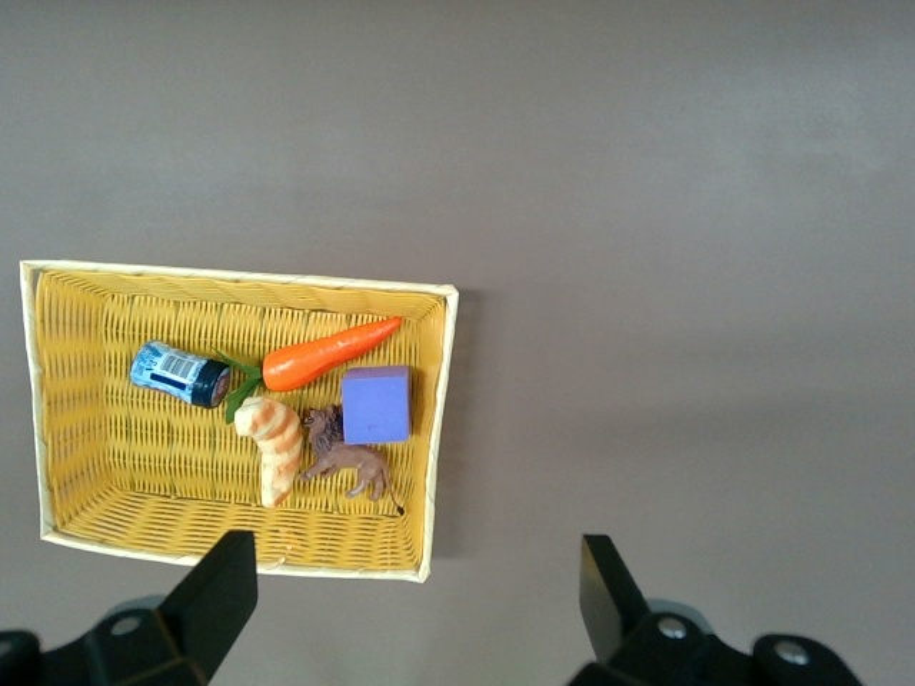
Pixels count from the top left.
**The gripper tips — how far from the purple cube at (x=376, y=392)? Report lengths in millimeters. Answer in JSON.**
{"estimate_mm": 351}

